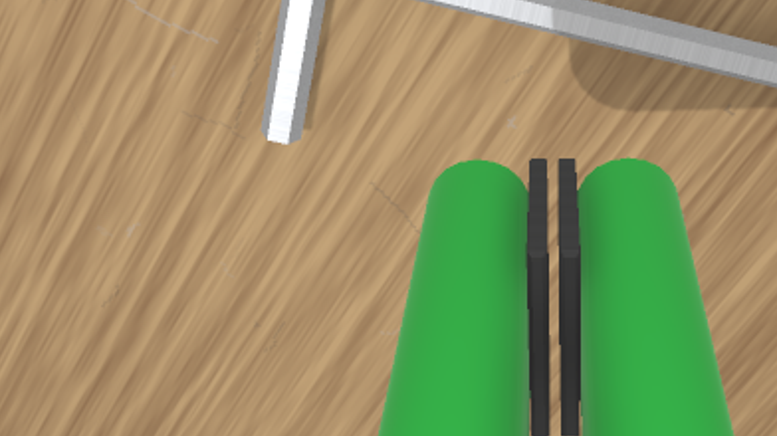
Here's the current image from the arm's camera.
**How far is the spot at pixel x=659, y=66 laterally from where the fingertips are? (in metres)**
right 0.015 m

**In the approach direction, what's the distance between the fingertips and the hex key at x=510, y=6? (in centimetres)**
4.1 cm

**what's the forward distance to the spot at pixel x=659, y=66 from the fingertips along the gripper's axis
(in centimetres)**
4.6 cm

